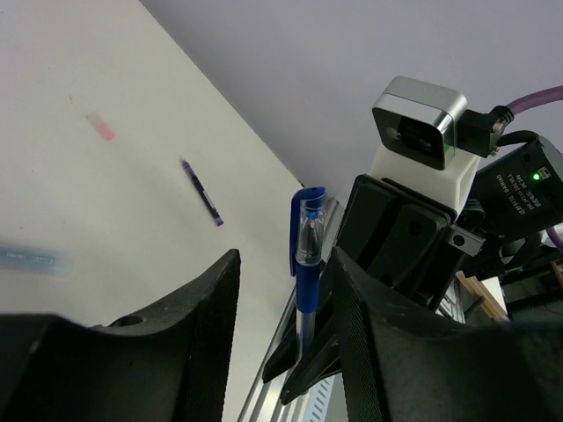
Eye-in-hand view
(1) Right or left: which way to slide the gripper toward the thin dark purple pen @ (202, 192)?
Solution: Left
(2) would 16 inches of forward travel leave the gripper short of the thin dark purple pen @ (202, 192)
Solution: No
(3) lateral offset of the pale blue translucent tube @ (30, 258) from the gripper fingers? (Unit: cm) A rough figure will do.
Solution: Left: 24 centimetres
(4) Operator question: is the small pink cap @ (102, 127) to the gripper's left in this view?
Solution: Yes
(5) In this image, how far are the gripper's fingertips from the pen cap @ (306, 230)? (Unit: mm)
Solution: About 21 millimetres
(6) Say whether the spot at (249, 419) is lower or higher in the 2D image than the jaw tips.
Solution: Lower
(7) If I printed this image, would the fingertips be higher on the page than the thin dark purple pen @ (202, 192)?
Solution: No
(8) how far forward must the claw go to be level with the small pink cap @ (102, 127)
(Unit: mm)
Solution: About 297 millimetres
